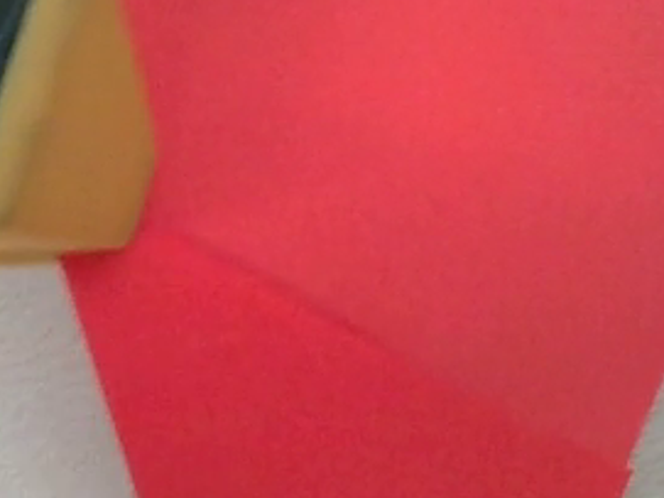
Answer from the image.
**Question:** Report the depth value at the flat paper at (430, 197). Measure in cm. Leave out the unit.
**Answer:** 15.7

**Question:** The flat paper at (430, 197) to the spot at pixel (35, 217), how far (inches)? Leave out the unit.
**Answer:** 3.0

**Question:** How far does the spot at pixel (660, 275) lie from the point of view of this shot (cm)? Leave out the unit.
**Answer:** 15.3

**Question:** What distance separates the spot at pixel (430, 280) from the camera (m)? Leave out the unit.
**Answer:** 0.154

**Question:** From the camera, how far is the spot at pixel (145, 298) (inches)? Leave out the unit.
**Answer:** 6.1

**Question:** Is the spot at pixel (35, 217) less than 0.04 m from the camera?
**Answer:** No.

